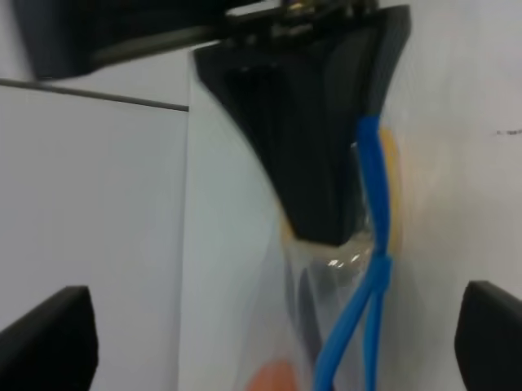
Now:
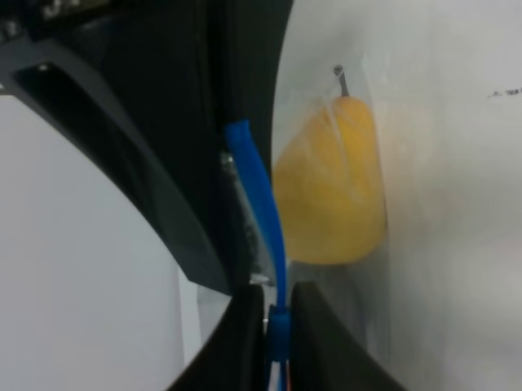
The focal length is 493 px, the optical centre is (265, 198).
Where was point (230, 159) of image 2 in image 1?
[355, 145]
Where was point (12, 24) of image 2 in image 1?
[249, 37]
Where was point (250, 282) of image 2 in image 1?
[350, 238]
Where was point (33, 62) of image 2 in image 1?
[251, 64]
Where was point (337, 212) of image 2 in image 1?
hidden
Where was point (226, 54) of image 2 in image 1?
[373, 72]
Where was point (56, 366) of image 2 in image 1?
hidden
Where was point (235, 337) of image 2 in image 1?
on the gripper
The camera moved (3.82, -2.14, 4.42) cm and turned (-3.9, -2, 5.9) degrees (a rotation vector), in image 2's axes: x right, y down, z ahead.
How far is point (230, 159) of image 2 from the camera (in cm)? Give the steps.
In image 1: (355, 145)
Lens distortion: small
Corrected for the turn = (355, 145) rotated by (3.9, 2, -5.9) degrees = (366, 100)
Shift in x = 366 - 230 = 136 px
Pixels from centre = 366 - 265 = 101 px
Depth = (focal length * move right - pixels from centre * move ahead) / shift = (493 * 3.82 - 101 * 4.42) / 136 = (1883.26 - 446.42) / 136 = 1436.84 / 136 = 10.6 cm
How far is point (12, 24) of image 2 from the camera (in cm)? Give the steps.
In image 1: (249, 37)
Lens distortion: small
Corrected for the turn = (249, 37) rotated by (3.9, 2, -5.9) degrees = (247, 1)
Shift in x = 247 - 12 = 235 px
Pixels from centre = 247 - 265 = -18 px
Depth = (focal length * move right - pixels from centre * move ahead) / shift = (493 * 3.82 - (-18) * 4.42) / 235 = (1883.26 - (-79.56)) / 235 = 1962.82 / 235 = 8.4 cm
